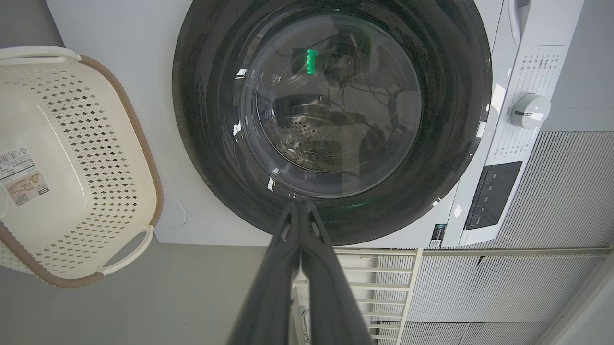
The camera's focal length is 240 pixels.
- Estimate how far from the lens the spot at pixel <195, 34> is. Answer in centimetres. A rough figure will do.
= 30
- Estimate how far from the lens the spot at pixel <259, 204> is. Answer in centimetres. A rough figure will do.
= 42
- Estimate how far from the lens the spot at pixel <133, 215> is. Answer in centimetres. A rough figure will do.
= 40
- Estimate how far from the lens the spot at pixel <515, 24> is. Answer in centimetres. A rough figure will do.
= 29
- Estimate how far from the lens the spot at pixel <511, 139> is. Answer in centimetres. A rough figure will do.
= 35
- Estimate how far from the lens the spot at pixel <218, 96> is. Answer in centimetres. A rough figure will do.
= 35
